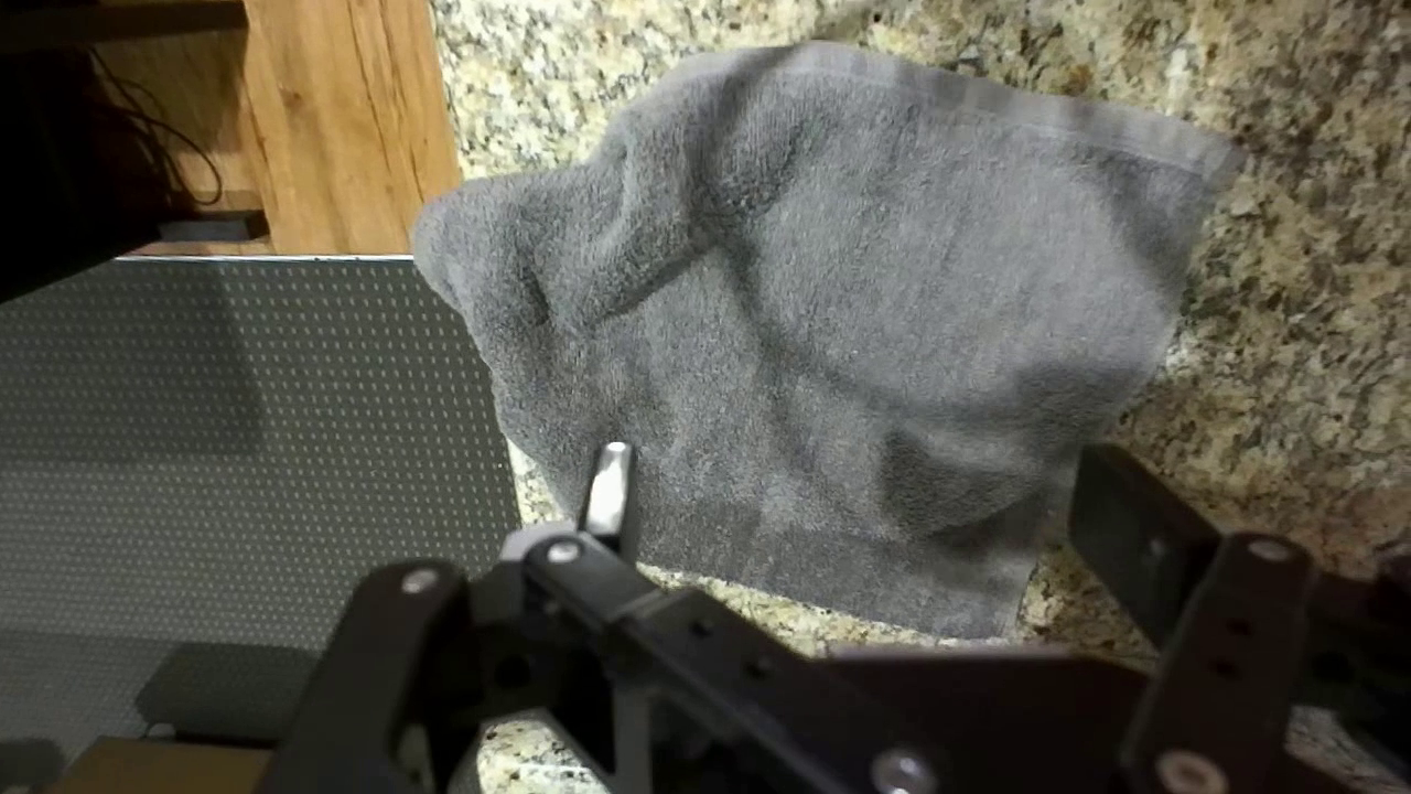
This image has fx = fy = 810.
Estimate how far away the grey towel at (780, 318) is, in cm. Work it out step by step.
Actual span ≈ 36.2 cm
Edge pixels: (413, 235), (1128, 398)
Span in pixels = √((1128 - 413)² + (398 - 235)²) = 733 px
Distance from the camera = focal length × actual span / span in pixels = 810 × 36.2 / 733 = 40.0 cm
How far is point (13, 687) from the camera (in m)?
1.99
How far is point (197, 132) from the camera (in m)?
1.29
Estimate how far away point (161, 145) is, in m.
1.30
